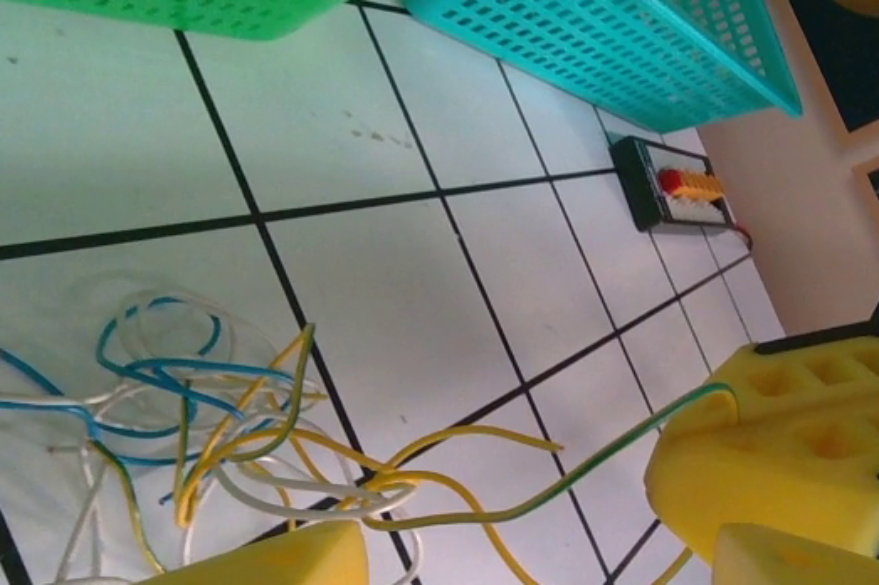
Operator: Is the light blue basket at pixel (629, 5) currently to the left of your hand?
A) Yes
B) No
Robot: B
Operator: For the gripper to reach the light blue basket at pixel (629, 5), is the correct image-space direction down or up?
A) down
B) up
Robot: B
